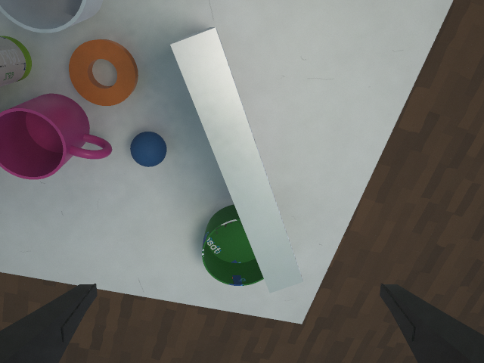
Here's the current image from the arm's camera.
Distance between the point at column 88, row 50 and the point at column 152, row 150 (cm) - 12.6 centimetres
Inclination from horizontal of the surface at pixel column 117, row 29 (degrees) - 0 deg
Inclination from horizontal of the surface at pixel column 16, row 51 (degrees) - 90 deg
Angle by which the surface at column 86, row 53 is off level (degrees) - 0 deg
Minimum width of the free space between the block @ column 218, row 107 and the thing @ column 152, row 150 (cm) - 6.8 centimetres
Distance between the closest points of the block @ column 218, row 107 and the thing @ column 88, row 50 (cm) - 6.4 centimetres
